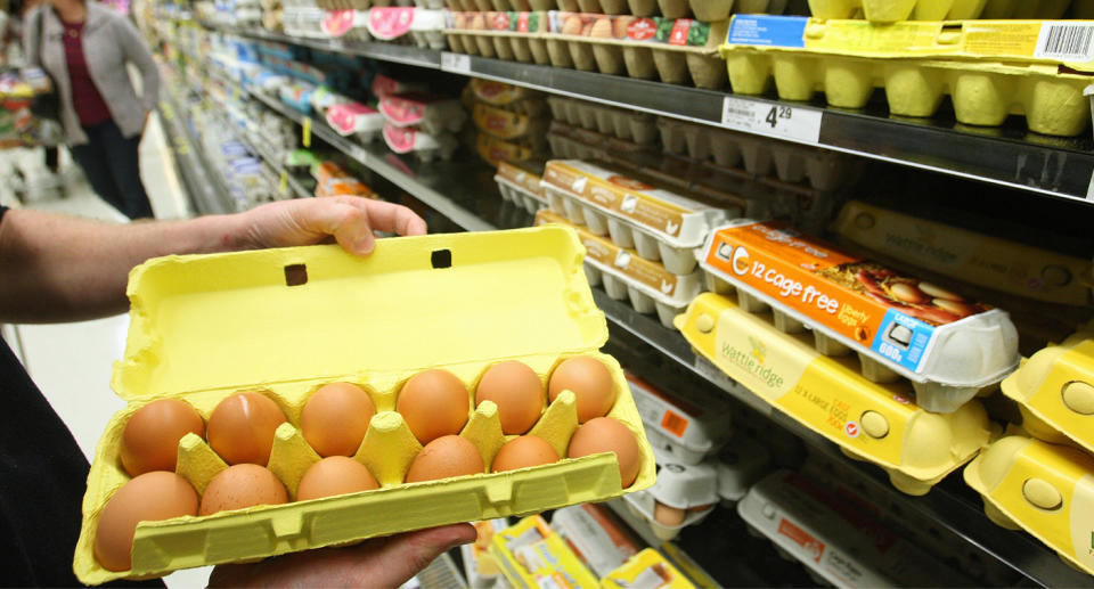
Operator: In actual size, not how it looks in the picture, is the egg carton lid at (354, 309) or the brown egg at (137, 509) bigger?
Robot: egg carton lid
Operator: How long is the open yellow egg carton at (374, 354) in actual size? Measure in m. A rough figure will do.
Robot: 0.29
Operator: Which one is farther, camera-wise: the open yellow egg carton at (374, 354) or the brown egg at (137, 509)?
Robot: open yellow egg carton
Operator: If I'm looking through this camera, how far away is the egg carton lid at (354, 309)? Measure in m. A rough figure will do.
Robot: 0.45
